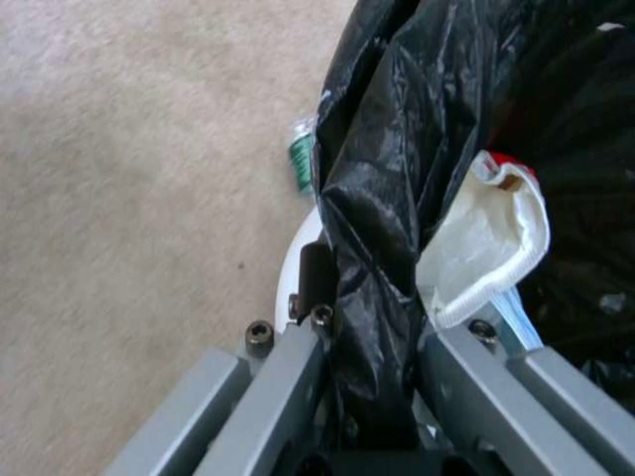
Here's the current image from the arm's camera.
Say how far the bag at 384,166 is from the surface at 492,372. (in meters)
0.048 meters.
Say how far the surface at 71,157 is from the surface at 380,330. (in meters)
0.447 meters.
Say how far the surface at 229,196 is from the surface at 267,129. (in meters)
0.105 meters.
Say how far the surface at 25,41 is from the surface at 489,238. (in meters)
0.547 meters.
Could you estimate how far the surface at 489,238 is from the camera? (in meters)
0.164 meters.
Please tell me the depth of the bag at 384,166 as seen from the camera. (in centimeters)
9.0 centimeters.
